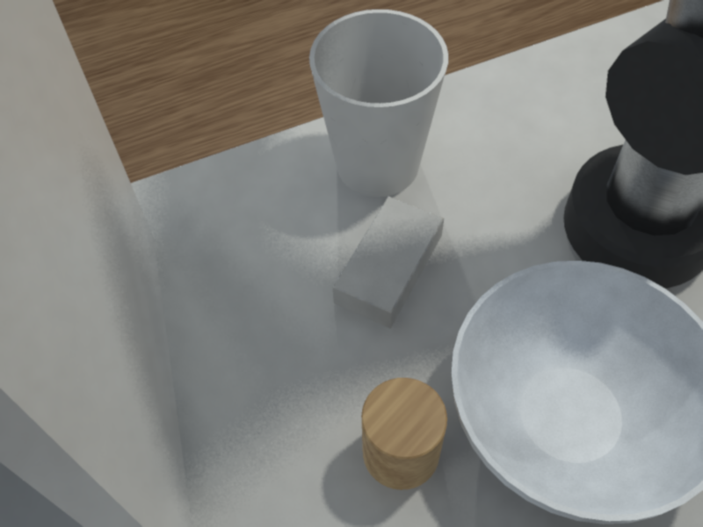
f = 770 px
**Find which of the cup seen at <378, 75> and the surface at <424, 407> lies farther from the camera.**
The cup seen at <378, 75> is further away.

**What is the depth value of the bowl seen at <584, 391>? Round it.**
It's 0.46 meters away.

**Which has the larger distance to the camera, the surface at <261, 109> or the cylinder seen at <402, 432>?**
I think the surface at <261, 109>.

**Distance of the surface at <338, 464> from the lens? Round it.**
Approximately 0.45 meters.

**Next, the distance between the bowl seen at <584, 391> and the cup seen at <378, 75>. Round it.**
approx 0.25 meters

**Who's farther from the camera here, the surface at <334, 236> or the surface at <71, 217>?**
The surface at <334, 236>.

